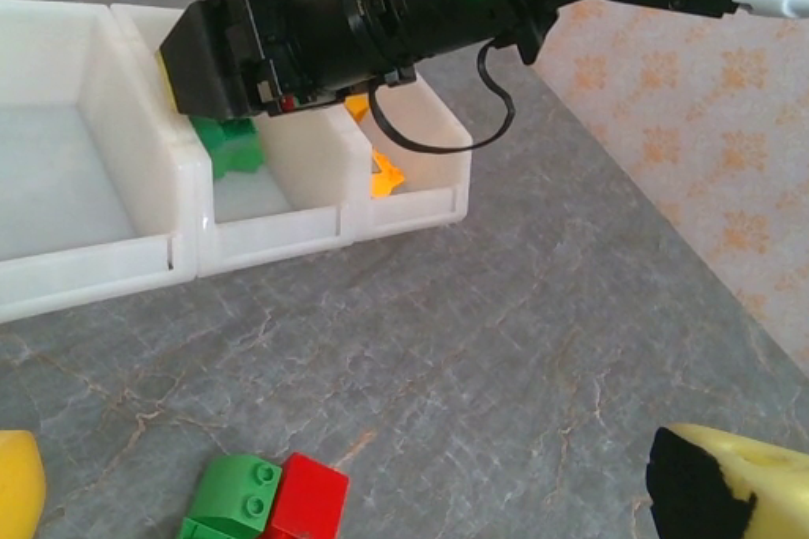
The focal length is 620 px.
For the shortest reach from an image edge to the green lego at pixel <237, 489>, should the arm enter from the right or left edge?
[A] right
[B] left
B
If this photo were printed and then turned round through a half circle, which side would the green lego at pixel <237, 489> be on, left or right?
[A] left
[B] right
B
